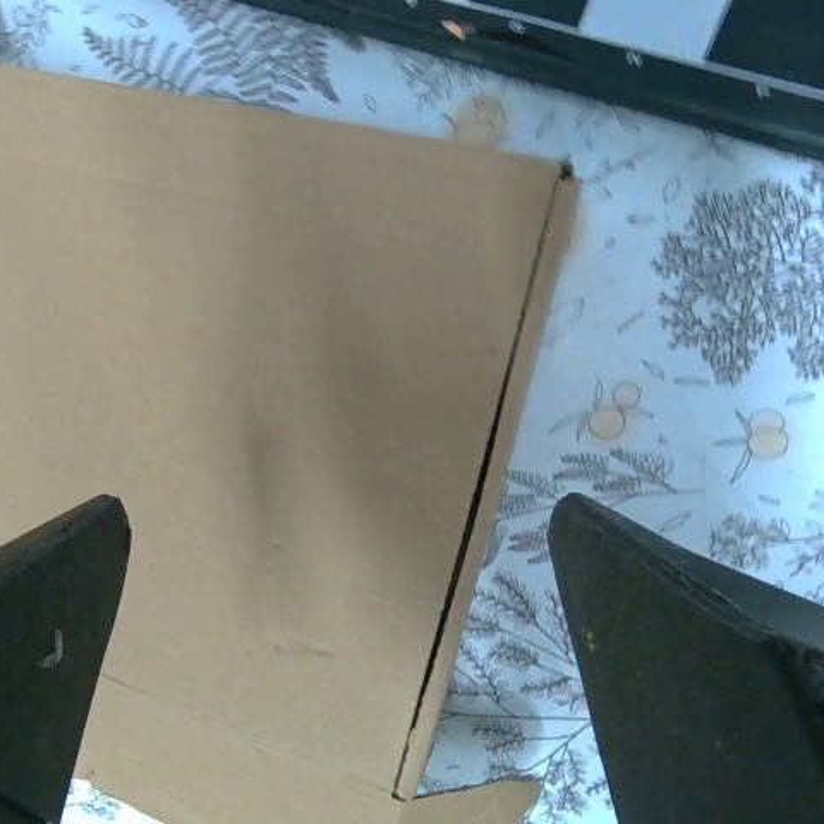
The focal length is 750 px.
### Is the strip of image to the left of the box located at 170,301 wider than the strip to its right?
1: no 2: yes
1: no

### Which way must the camera pan, right or left, for the box located at 170,301 to arrive at the middle of the frame?
1: left 2: right
1: left

